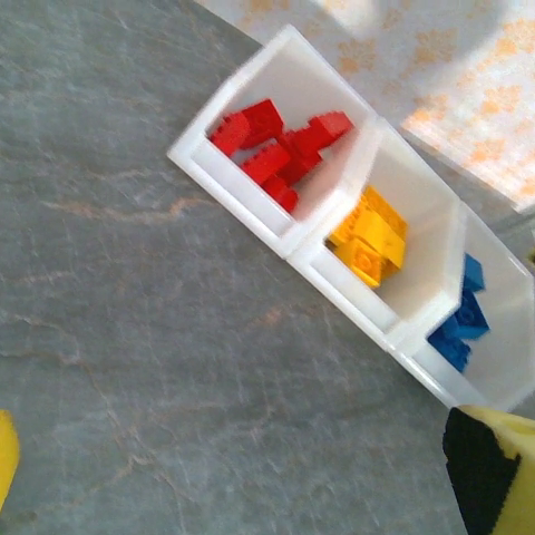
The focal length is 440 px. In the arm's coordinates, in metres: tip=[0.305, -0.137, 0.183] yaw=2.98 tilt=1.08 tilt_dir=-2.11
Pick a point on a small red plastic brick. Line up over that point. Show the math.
Small red plastic brick: pixel (231, 134)
Spot straight below the gripper: (39, 478)
Offset right in the image ≈ 0.094 m
Offset up in the image ≈ 0.256 m
Image right, in the arm's axes = (cos(yaw), sin(yaw)) = (cos(2.98), sin(2.98)) = (-0.987, 0.161)
Image up, in the arm's axes = (-sin(yaw), cos(yaw)) = (-0.161, -0.987)
Move = offset right * image right + offset up * image up = 0.094 * (-0.987, 0.161) + 0.256 * (-0.161, -0.987) = (-0.134, -0.238) m
Target = tip + move = (0.305, -0.137) + (-0.134, -0.238) = (0.171, -0.375) m
Length of the move = sqrt((-0.134)^2 + (-0.238)^2) = 0.273 m
Already lined up (within 0.02 m)? 0.273 >= 0.02, so no
